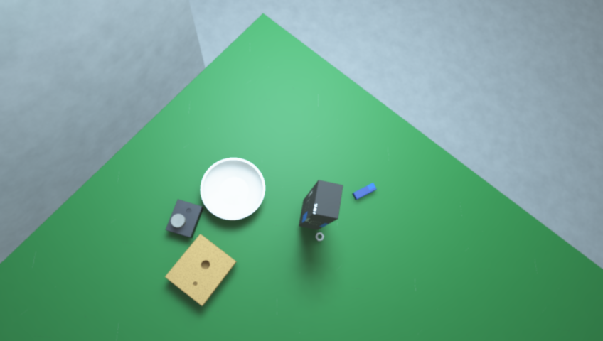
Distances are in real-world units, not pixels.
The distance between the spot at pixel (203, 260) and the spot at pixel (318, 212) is 25.8 centimetres.
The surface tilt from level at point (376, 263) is 0 deg.
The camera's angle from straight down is 17 deg.
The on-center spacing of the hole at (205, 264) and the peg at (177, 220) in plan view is 10.1 centimetres.
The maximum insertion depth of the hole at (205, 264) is 1.9 centimetres.
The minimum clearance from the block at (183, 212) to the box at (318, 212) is 20.2 centimetres.
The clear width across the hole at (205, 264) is 1.7 centimetres.
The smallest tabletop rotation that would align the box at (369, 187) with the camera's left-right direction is 27 deg.
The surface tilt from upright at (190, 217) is 90 deg.
